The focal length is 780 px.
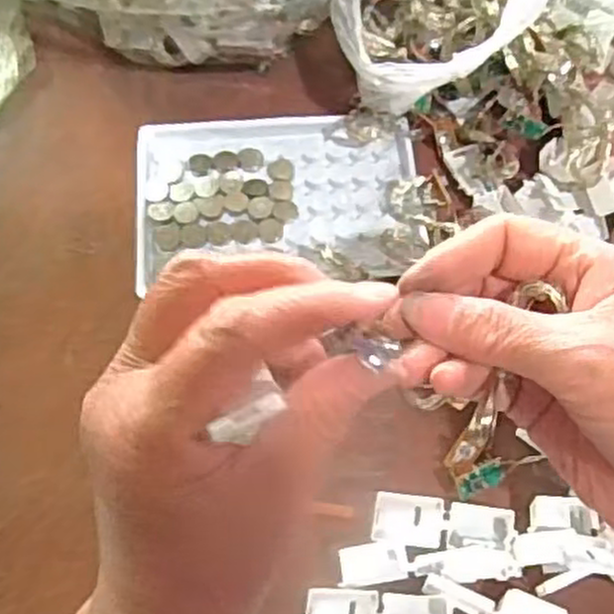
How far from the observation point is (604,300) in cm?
23.4

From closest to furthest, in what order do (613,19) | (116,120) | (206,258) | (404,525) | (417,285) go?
(206,258)
(417,285)
(404,525)
(613,19)
(116,120)

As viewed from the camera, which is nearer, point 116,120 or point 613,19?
point 613,19

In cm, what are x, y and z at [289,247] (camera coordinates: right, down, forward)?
(-0.8, -2.7, 36.8)

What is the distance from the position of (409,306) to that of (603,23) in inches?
8.33

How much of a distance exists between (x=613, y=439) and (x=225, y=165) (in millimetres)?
237

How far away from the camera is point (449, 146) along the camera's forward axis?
1.269ft

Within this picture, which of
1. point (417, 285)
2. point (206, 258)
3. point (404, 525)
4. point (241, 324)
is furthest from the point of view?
point (404, 525)

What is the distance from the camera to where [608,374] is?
0.212 meters

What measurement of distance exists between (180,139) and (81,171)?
4.9 centimetres

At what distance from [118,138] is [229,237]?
8.4cm

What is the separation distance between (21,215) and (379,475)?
0.673 feet

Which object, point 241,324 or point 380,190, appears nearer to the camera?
point 241,324

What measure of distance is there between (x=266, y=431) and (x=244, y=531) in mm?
29

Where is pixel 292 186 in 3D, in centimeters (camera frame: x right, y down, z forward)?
(-0.6, -5.7, 38.1)

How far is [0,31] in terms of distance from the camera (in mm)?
432

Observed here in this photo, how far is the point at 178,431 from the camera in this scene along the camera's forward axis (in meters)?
0.198

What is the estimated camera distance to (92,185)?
39.2 cm

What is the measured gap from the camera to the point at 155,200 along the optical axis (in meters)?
0.379

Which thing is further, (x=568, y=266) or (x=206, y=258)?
(x=568, y=266)

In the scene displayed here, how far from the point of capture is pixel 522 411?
0.264m

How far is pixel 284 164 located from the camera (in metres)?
0.387

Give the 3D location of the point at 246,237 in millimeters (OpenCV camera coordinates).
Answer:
(-27, -32, 369)
